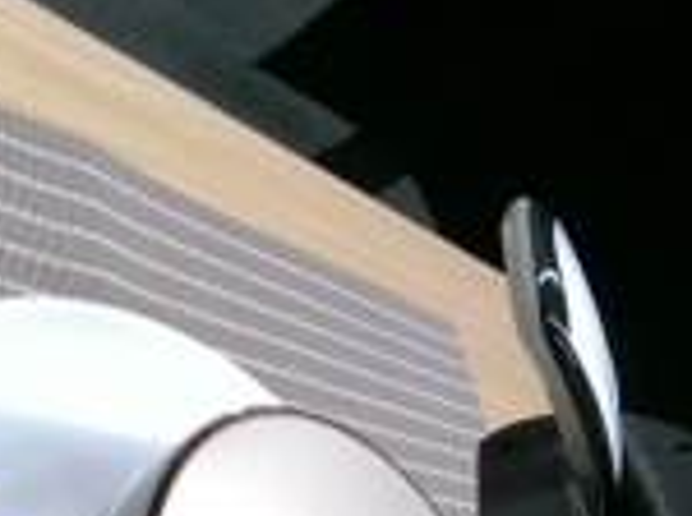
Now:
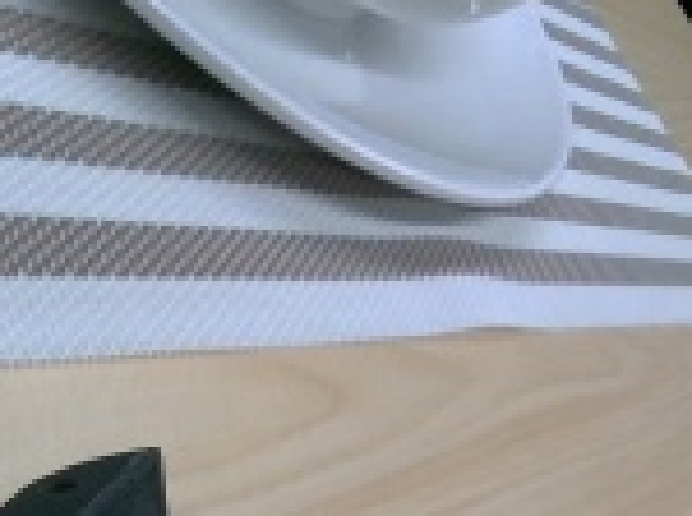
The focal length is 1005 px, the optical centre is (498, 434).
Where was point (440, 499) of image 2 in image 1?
out of view
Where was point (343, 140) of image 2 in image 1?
out of view
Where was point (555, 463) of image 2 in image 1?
out of view
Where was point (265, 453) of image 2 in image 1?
out of view
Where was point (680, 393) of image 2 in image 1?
out of view
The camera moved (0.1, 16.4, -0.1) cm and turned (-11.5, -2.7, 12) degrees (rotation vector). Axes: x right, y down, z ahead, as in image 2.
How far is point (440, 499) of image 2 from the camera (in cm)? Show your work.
Same point in image 1: out of view, so can't triangulate
Depth ≈ 19.5 cm
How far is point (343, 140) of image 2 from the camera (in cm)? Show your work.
Same point in image 1: out of view, so can't triangulate
Depth ≈ 19.7 cm
